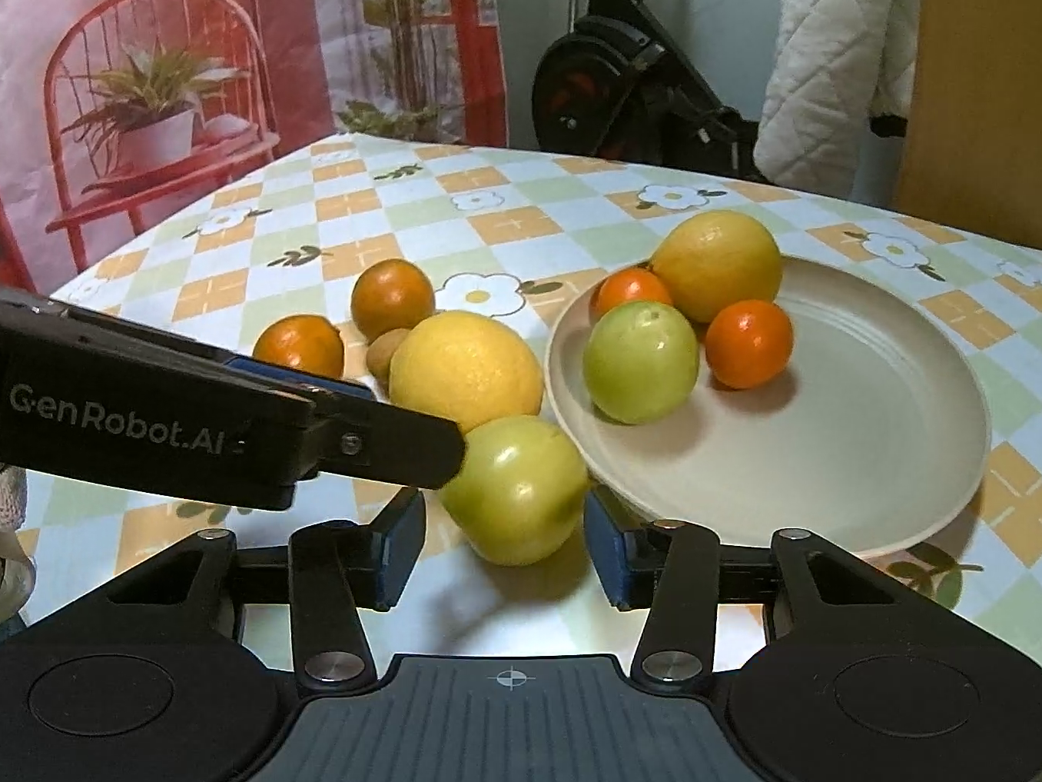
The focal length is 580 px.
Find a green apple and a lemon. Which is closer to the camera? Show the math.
Green apple: pixel (516, 494), depth: about 14.1 cm
Lemon: pixel (464, 369), depth: about 19.8 cm
Compare the depths: 14.1 < 19.8
Closer to the camera: green apple
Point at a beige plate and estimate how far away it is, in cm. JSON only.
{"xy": [866, 445], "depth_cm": 20.0}
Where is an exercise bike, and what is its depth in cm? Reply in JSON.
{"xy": [614, 91], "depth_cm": 116.8}
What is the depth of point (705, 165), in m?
1.092
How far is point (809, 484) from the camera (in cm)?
19.1
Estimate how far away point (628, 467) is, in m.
0.207
